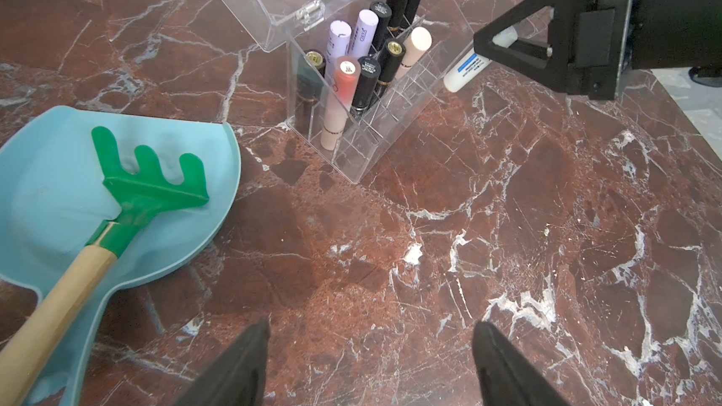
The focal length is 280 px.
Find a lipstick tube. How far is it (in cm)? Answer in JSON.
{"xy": [346, 71], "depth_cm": 20.4}
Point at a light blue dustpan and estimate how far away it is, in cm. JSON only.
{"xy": [40, 203], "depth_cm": 19.4}
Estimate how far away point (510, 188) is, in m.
0.313
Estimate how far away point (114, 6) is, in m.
0.271
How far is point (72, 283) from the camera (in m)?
0.154
